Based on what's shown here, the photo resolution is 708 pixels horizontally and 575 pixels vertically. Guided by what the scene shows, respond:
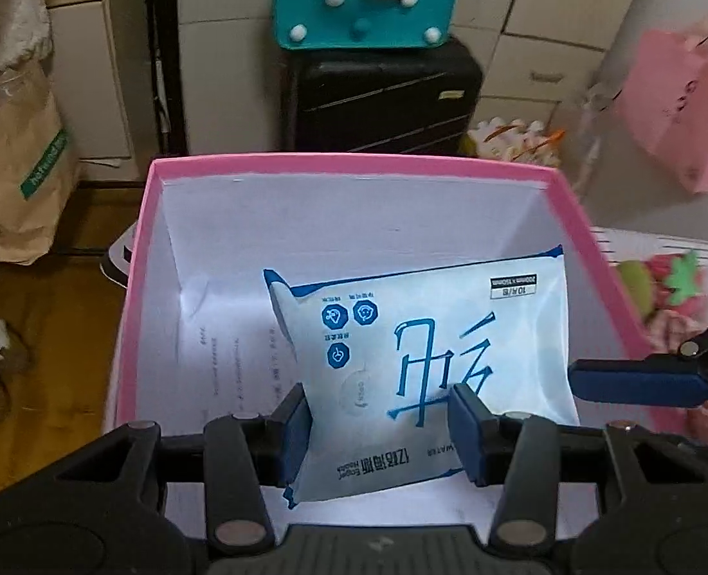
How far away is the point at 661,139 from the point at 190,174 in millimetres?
969

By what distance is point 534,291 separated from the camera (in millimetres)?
162

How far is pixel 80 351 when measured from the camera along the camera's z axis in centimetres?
89.6

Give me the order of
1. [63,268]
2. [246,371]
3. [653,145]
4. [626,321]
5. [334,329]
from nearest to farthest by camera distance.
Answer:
[334,329]
[626,321]
[246,371]
[653,145]
[63,268]

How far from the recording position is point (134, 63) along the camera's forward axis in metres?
0.958

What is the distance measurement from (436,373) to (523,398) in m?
0.039

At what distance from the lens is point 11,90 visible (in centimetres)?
66.3

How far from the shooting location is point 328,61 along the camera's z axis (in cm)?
70.1

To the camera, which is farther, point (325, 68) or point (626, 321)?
point (325, 68)

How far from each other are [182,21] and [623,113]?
94.0cm

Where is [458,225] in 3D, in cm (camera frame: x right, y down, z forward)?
(5.6, -3.3, 25.1)

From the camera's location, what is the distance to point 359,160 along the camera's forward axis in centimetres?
20.8

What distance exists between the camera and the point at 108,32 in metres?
0.815

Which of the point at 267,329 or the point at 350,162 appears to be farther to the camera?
the point at 267,329

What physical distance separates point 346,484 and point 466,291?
7.2 centimetres

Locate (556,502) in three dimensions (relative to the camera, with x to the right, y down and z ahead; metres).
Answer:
(0.031, 0.033, 0.064)

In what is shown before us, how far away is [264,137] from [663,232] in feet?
3.063

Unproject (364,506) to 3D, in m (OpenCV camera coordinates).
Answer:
(0.004, 0.108, 0.219)

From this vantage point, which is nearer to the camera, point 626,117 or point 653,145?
point 653,145

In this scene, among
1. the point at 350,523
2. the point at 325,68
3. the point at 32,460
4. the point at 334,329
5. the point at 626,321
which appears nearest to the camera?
the point at 334,329

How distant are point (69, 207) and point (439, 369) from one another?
121.0 centimetres

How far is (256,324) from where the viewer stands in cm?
26.7

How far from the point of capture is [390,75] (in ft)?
2.390
